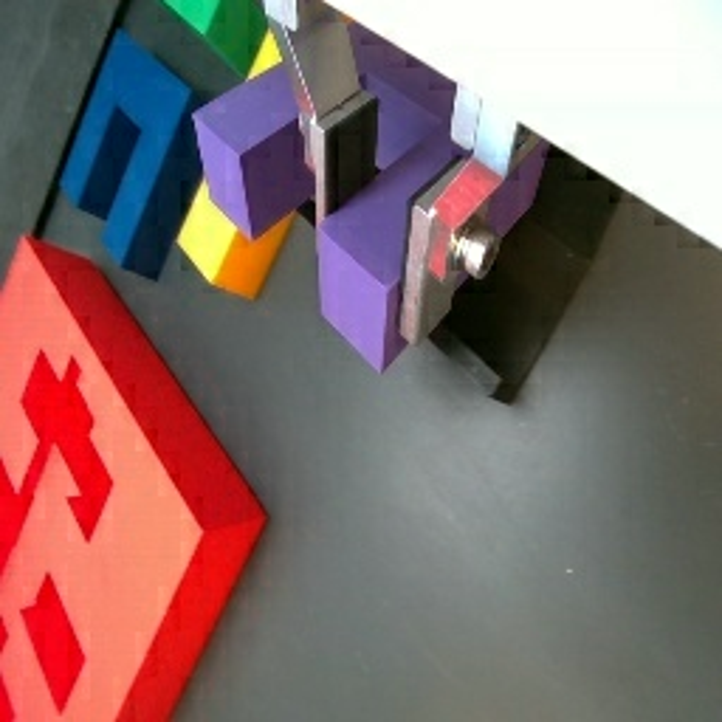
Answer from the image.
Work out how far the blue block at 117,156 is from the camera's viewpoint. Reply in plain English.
The blue block at 117,156 is at a depth of 13.1 inches.
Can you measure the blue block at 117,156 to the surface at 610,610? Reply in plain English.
The actual distance between the blue block at 117,156 and the surface at 610,610 is close to 14.9 inches.
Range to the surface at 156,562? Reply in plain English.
The surface at 156,562 lies at roughly 8.8 inches from the camera.
